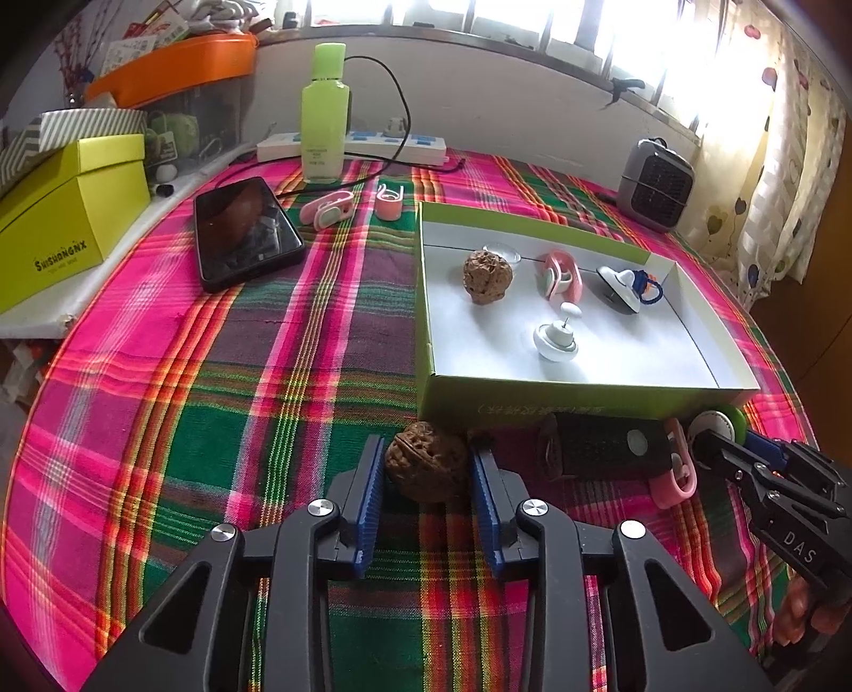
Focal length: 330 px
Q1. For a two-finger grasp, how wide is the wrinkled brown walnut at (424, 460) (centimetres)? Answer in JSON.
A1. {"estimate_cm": 3}

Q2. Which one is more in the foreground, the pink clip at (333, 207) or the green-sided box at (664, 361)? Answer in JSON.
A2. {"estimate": "green-sided box"}

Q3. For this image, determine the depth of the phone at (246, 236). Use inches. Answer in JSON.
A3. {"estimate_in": 8}

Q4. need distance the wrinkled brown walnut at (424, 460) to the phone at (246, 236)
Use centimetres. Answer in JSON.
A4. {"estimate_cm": 20}

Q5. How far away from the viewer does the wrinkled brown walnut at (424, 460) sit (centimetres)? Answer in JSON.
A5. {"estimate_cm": 10}

